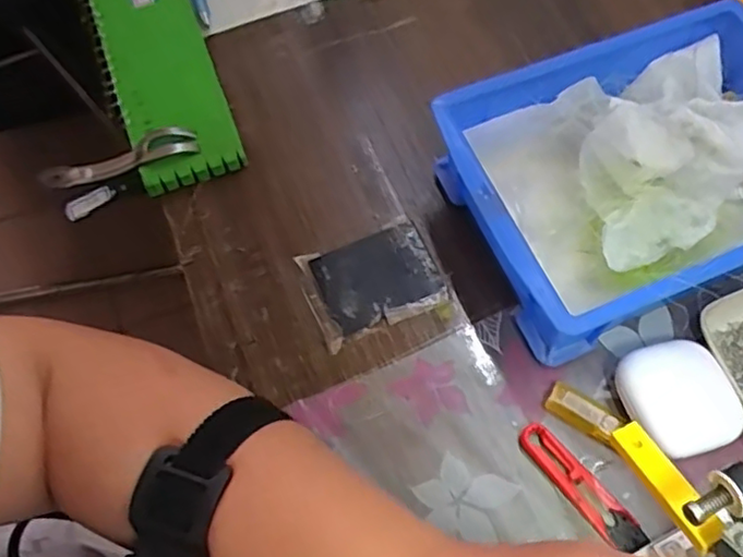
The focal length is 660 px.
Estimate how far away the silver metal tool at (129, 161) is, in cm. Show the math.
Edges: (40, 182), (196, 136)
True size across the view ≈ 11.5 cm
Size in the image = √((196 − 40)² + (182 − 136)²) = 163 px
Distance = focal length × true size ÷ size in the image = 660 × 11.5 ÷ 163 = 46.6 cm
